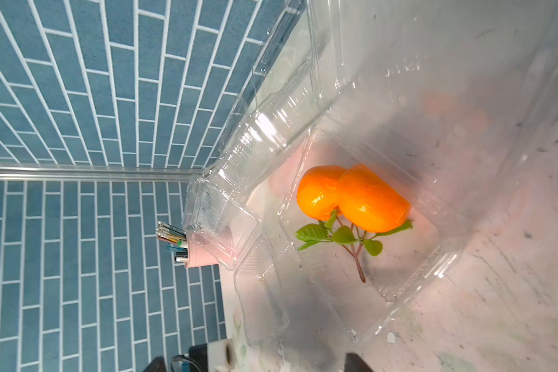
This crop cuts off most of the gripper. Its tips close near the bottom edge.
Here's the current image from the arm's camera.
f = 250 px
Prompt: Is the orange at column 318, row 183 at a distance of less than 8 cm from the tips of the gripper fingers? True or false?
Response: false

